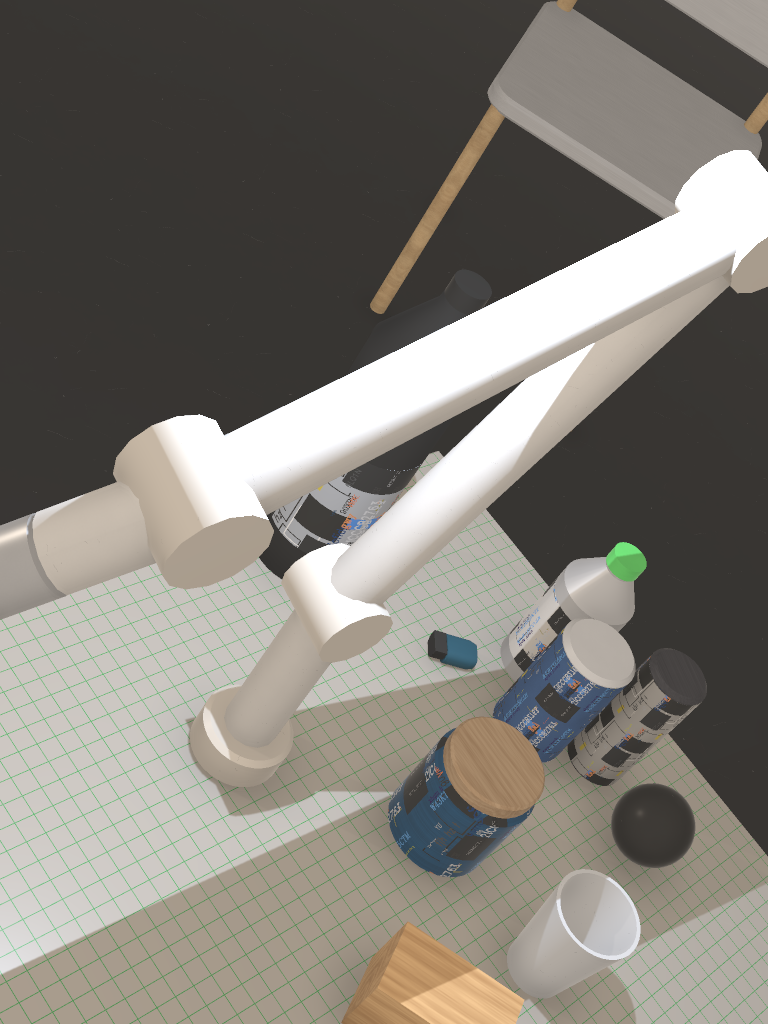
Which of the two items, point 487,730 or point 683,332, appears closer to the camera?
point 487,730

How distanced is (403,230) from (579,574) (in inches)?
65.14

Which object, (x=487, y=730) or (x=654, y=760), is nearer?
(x=487, y=730)

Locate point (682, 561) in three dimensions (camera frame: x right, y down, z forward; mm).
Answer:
(494, 82, 2548)

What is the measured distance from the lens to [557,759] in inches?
50.34

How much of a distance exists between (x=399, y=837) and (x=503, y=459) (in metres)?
0.35

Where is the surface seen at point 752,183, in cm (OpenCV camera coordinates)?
(20.1, -17.9, 83.8)

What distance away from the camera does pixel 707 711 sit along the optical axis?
7.673ft

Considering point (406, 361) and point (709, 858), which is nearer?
point (406, 361)

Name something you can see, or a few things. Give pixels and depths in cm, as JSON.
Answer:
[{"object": "can", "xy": [567, 685], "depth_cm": 119.3}]

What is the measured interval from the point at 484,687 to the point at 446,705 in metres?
0.05

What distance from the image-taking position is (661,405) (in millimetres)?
2817

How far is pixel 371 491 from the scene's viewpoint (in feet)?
3.90

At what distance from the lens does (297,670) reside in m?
1.04

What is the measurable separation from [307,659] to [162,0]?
2.22 meters

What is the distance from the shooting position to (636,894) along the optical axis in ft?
4.01

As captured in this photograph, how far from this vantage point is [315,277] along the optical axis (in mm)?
2593

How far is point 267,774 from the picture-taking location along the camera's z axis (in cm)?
111.5
